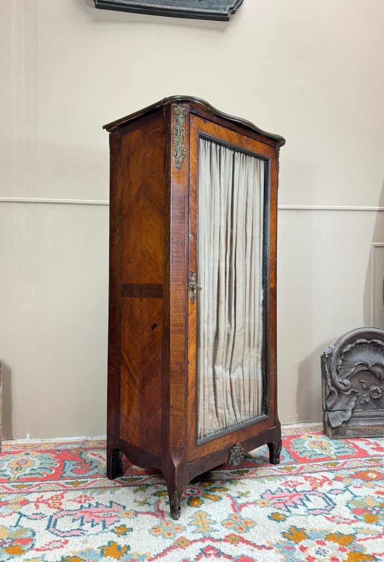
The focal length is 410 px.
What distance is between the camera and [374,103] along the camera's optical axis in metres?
3.08

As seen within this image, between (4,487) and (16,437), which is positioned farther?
(16,437)

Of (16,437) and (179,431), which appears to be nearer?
(179,431)

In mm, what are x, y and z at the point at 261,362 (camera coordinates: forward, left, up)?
(2264, -389, -455)

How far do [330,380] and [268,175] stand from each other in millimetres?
1386

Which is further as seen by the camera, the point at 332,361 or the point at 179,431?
the point at 332,361

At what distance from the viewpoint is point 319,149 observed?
9.89ft

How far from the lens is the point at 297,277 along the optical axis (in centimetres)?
298

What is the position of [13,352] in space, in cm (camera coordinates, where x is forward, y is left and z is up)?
(264, 116, -47)

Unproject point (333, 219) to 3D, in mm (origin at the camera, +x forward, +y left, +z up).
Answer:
(3027, -1057, 455)

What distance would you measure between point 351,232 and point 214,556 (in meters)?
2.36

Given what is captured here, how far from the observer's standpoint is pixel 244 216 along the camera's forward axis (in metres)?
2.14

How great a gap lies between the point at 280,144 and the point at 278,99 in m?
0.82

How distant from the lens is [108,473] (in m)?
2.13

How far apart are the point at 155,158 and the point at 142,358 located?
0.95 meters

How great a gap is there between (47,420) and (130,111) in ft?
7.00

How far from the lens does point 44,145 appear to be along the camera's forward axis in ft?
8.71

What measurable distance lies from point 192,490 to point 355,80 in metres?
3.01

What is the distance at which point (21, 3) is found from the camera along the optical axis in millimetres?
2621

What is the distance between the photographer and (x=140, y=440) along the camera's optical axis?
1.97m

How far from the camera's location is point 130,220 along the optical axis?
2.04 metres
